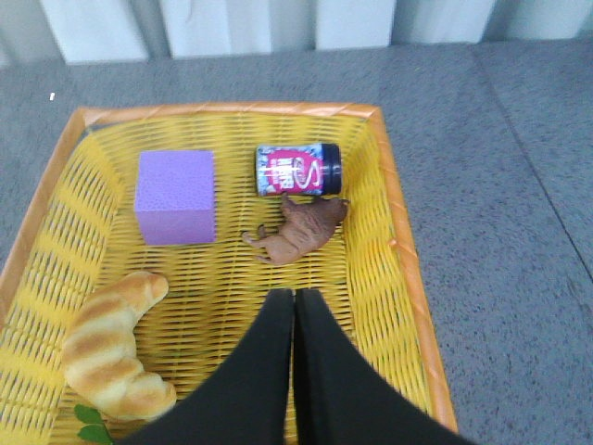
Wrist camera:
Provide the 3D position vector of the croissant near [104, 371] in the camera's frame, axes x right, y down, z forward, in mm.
[-126, 107, 307]

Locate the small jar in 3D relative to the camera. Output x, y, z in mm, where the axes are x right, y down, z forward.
[7, -38, 410]

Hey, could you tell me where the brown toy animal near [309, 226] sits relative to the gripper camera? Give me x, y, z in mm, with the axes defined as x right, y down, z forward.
[14, 13, 388]

